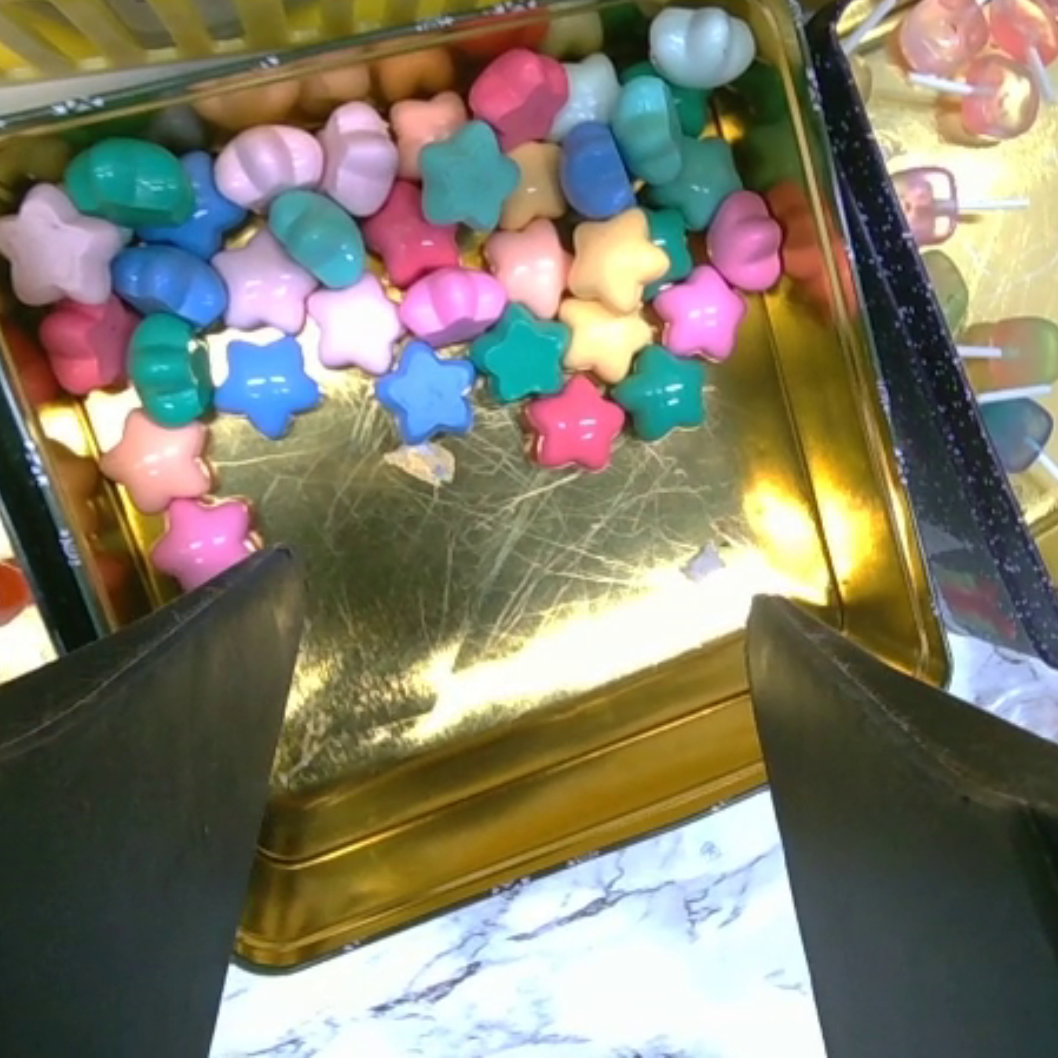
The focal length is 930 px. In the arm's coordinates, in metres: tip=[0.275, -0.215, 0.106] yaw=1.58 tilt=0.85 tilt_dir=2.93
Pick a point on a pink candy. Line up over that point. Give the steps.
Pink candy: pixel (269, 161)
Going straight down, the gripper lands at: (449, 560)
Error right in the picture ≈ -0.040 m
Error up in the picture ≈ 0.090 m
Picture right, in the arm's axes = (cos(yaw), sin(yaw)) = (cos(1.58), sin(1.58)) = (-0.009, 1.000)
Picture up, in the arm's axes = (-sin(yaw), cos(yaw)) = (-1.000, -0.009)
Move = error right · picture right + error up · picture up = -0.040 · (-0.009, 1.000) + 0.090 · (-1.000, -0.009) = (-0.090, -0.041) m
New position = tip + move = (0.275, -0.215) + (-0.090, -0.041) = (0.185, -0.256) m
Length of the move = √((-0.090)² + (-0.041)²) = 0.099 m
Lined up already (within 0.02 m)? 0.099 ≥ 0.02, so no
